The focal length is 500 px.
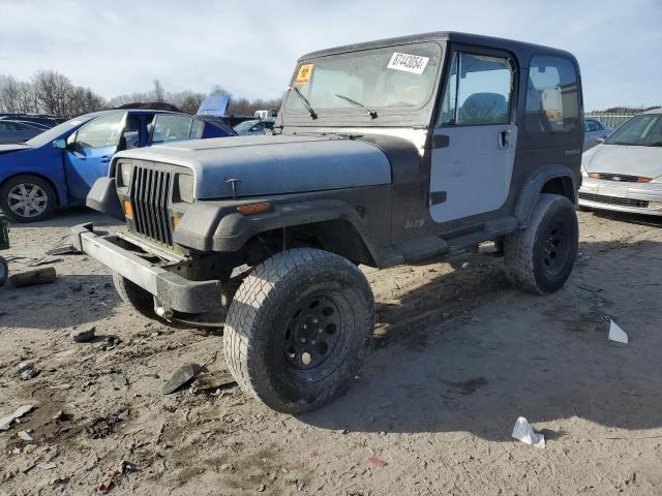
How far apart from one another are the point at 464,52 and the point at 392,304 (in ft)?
7.16

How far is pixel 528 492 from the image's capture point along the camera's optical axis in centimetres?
235

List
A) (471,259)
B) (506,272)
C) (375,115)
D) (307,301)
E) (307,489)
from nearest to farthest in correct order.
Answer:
(307,489) < (307,301) < (375,115) < (506,272) < (471,259)

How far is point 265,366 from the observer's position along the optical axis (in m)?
2.67

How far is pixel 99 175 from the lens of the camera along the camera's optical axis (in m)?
7.62

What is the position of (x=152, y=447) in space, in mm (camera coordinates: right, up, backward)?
(-945, -1060, -2648)

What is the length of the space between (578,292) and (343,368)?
293 centimetres

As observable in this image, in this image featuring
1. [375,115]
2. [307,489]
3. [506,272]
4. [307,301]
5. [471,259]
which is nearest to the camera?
[307,489]

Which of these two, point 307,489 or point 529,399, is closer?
point 307,489

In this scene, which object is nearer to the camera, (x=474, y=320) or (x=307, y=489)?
(x=307, y=489)

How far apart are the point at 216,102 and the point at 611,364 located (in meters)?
13.8

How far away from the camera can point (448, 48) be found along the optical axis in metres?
3.47

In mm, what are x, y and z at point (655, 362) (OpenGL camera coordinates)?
(2273, -801, -3506)

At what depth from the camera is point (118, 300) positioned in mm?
4680

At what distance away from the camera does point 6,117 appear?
18156mm

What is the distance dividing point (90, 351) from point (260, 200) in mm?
2007

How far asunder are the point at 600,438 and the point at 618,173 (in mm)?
6018

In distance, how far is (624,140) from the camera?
27.2ft

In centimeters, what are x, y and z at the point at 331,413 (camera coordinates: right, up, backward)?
(0, -98, -296)

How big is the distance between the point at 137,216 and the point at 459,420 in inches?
92.8

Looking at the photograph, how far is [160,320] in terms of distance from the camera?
3982mm

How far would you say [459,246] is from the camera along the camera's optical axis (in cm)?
376
